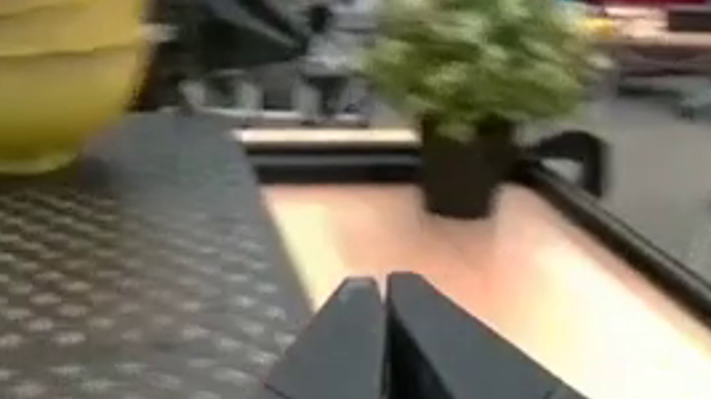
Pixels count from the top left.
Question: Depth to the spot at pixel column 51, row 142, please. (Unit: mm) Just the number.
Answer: 333

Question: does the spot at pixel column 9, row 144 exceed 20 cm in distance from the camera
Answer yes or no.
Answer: Yes

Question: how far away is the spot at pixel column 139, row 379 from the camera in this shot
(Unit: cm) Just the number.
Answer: 20.5

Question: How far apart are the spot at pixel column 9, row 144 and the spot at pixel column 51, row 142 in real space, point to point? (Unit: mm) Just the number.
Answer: 16

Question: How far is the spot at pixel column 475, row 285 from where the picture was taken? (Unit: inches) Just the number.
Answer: 23.1

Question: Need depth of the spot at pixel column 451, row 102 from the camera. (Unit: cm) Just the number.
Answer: 63.1

